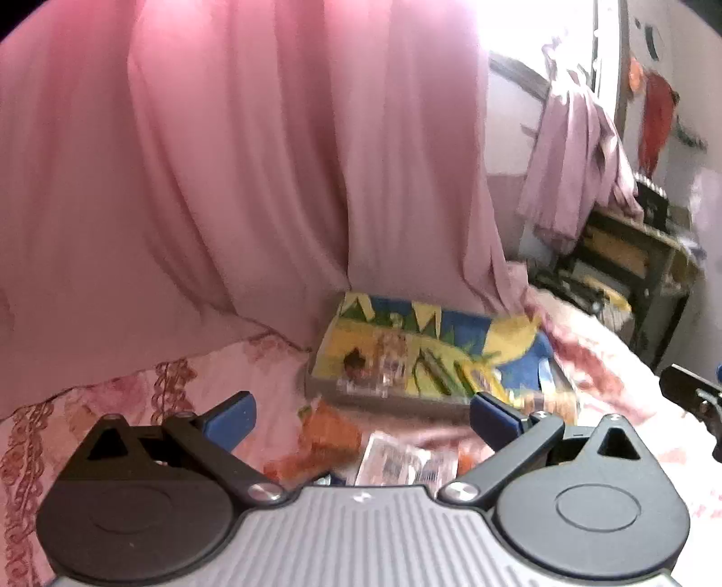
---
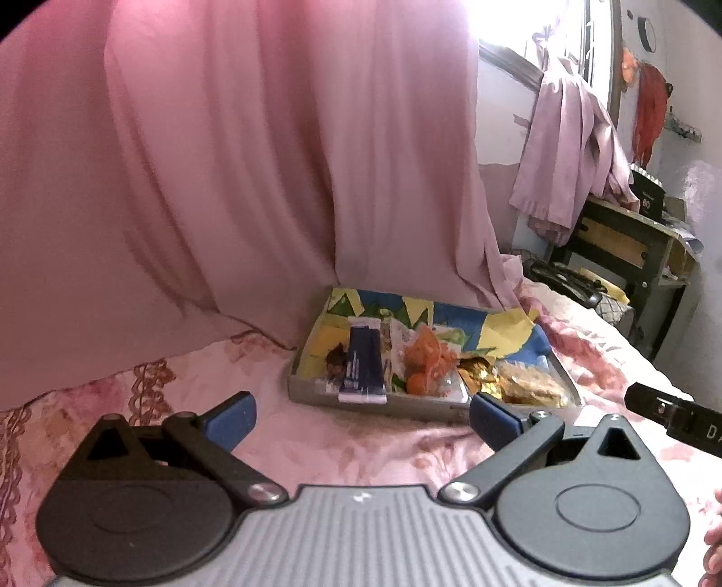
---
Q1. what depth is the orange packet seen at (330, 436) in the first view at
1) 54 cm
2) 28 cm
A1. 2) 28 cm

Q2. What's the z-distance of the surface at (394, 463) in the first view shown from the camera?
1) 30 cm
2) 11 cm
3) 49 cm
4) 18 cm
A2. 1) 30 cm

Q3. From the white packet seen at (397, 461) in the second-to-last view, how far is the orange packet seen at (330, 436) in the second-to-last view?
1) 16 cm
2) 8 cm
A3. 2) 8 cm

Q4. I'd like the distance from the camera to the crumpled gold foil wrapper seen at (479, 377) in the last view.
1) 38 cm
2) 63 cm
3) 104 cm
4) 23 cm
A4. 1) 38 cm

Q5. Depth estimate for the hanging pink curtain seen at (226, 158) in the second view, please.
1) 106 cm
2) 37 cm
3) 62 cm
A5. 2) 37 cm

